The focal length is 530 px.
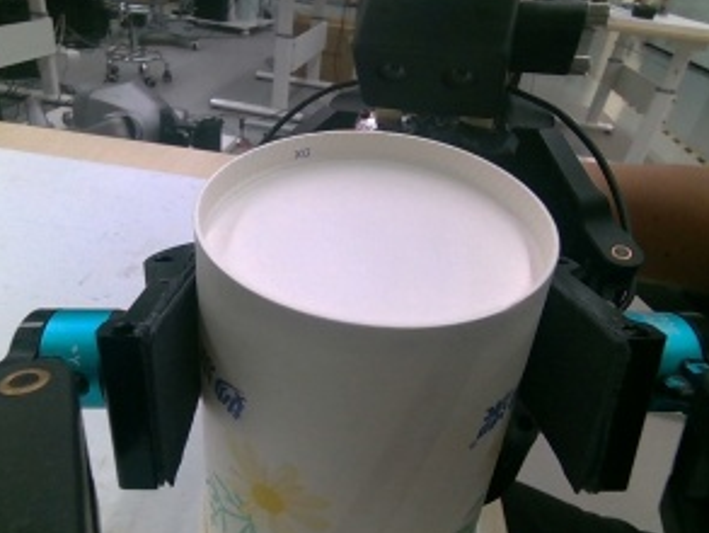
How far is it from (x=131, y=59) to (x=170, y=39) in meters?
0.817

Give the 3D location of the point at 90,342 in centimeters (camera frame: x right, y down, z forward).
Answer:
(-4.0, 1.1, 7.5)

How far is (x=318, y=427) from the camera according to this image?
7.2 centimetres

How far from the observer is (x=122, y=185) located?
0.446 meters

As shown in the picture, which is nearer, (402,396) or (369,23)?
(402,396)

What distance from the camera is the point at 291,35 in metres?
2.467

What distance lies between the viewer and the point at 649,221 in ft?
0.893

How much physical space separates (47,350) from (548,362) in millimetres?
80

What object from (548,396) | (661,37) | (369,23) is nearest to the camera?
(548,396)

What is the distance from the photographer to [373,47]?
141mm

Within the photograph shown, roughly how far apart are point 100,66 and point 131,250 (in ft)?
10.447

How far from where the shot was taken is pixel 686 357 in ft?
0.268

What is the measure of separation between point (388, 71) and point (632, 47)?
374.4 centimetres

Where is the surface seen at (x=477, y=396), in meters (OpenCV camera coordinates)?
(0.017, 0.018, 0.075)

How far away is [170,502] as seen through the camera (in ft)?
0.687

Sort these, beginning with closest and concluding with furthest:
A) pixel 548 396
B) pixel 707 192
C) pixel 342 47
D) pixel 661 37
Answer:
pixel 548 396 → pixel 707 192 → pixel 661 37 → pixel 342 47

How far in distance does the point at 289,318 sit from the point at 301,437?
19 millimetres

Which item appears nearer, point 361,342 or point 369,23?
point 361,342

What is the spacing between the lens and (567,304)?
0.086m

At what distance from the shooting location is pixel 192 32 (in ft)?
13.556

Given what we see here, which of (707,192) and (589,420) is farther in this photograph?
(707,192)

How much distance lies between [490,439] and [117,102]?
1.995 metres

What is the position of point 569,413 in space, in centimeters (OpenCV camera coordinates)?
(3.3, 2.3, 8.4)
